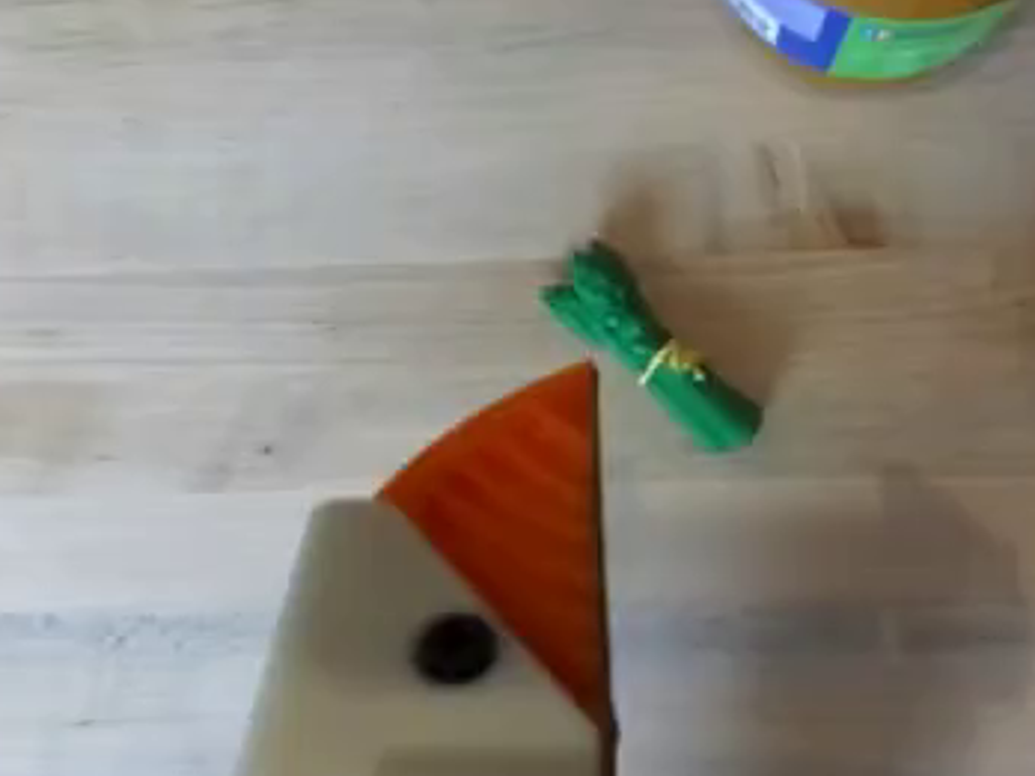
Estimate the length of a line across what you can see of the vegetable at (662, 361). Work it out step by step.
True size ≈ 10.3 cm
Edge pixels: (564, 263), (745, 444)
Size in the image = √((745 - 564)² + (444 - 263)²) = 256 px
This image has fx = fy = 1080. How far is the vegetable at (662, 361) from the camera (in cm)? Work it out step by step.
Distance = focal length × true size / size in the image = 1080 × 10.3 / 256 = 43.5 cm
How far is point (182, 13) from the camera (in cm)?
49.8
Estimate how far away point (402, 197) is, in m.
0.469
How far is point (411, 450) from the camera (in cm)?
44.1
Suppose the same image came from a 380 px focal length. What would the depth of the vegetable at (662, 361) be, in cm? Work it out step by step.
Distance = focal length × true size / size in the image = 380 × 10.3 / 256 = 15.3 cm
